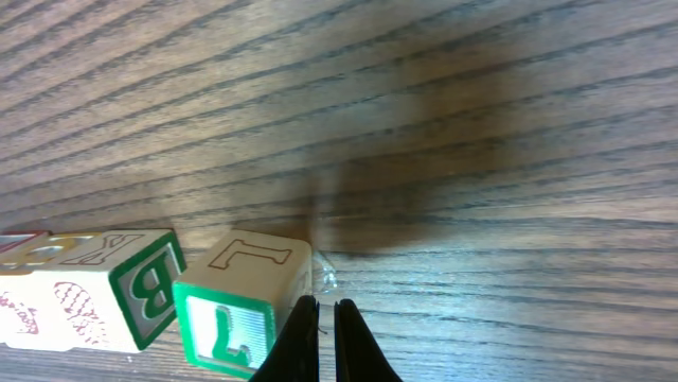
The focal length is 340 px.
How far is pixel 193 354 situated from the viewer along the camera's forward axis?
0.323 feet

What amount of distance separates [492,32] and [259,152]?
69mm

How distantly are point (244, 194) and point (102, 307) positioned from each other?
0.053 metres

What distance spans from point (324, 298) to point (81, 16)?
11.7 centimetres

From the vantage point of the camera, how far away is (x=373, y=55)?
3.43 inches

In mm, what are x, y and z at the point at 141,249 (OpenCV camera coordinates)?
(-63, 19, 110)

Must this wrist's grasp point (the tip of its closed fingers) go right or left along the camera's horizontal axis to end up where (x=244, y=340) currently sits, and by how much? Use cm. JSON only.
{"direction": "left", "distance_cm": 2.4}

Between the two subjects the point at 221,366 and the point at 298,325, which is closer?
the point at 298,325

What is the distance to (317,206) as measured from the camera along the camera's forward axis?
0.349ft

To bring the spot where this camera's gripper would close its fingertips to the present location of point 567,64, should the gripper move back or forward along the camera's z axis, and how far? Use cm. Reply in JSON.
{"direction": "back", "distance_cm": 1.7}

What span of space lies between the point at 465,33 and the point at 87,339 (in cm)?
14.2

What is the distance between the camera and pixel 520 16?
77 millimetres

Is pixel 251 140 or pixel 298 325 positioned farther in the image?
pixel 251 140

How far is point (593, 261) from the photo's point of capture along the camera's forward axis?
0.302 ft

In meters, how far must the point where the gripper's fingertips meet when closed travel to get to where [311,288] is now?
0.024

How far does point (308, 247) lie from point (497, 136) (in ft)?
0.209

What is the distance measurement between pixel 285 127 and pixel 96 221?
0.089 metres

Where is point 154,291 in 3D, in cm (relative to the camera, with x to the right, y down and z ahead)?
(-6.0, 3.4, 11.3)

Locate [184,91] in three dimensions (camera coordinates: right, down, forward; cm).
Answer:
(-4.6, -2.9, 10.3)

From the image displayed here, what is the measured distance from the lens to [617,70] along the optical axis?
0.076 m

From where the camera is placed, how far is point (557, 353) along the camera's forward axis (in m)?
0.105

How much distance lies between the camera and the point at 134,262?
106mm

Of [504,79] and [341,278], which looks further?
[341,278]

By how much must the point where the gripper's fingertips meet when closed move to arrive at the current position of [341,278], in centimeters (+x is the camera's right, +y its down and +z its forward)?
(0.2, -0.5, 1.9)

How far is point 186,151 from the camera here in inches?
4.35
